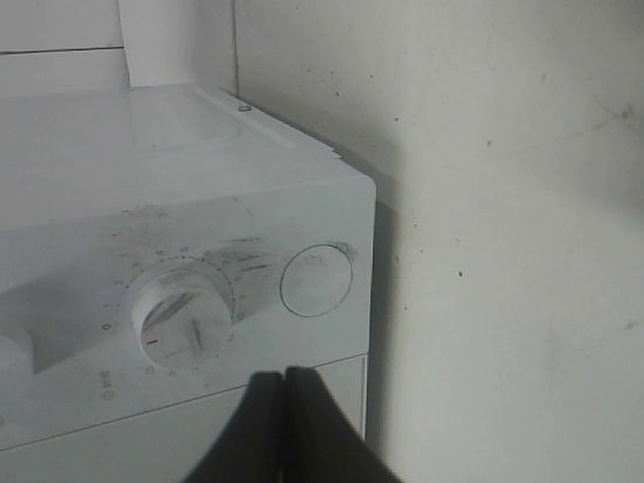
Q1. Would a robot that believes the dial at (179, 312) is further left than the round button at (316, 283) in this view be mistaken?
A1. No

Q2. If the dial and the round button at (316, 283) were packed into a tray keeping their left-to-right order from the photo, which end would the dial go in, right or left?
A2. Left

